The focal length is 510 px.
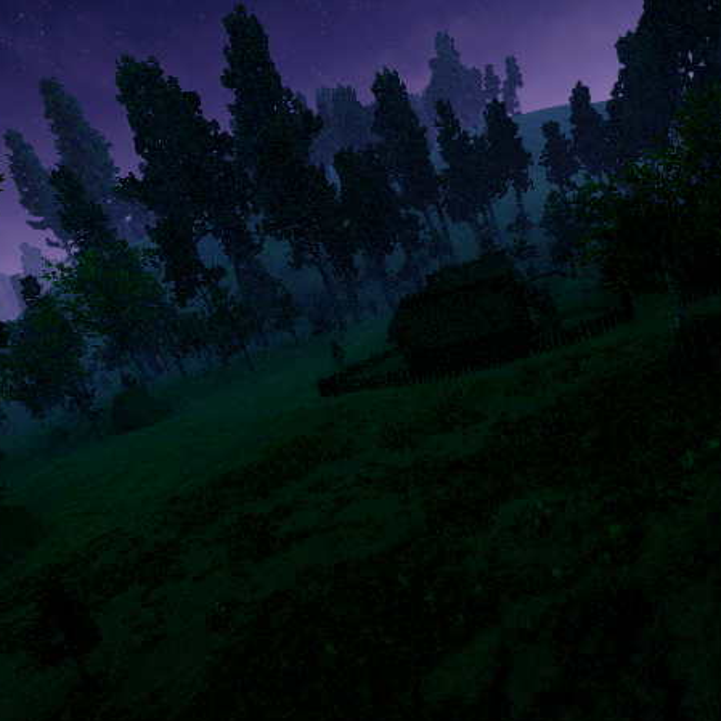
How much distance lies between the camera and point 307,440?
124ft

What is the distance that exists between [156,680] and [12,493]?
48.8 m

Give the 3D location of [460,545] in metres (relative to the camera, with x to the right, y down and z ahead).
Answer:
(2.87, 5.18, 14.44)

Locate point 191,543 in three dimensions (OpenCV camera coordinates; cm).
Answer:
(-834, 918, 2725)

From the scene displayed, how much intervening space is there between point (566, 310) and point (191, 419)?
4714 cm

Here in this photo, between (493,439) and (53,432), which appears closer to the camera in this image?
(493,439)

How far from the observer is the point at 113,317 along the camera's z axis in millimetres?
74818

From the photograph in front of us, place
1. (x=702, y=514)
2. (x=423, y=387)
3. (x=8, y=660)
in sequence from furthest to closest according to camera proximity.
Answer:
(x=423, y=387) → (x=8, y=660) → (x=702, y=514)

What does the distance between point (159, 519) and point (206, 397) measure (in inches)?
1788

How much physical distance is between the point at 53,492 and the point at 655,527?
5367cm

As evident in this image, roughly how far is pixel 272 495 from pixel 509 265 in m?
54.6

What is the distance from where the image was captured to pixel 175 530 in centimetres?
3014

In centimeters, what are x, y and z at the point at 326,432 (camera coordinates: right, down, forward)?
(-225, 516, 3783)

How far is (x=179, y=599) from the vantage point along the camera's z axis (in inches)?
830

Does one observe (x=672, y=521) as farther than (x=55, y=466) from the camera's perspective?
No

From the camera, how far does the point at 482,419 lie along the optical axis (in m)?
31.2

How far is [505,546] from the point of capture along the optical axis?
510 inches

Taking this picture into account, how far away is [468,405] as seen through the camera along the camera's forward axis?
114 feet

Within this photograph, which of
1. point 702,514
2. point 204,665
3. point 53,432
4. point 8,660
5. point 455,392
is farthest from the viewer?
point 53,432

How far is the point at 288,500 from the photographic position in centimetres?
2852

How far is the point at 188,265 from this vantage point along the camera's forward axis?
260 feet

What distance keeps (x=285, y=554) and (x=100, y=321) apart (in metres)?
64.1

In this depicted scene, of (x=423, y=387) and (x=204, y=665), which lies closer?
(x=204, y=665)
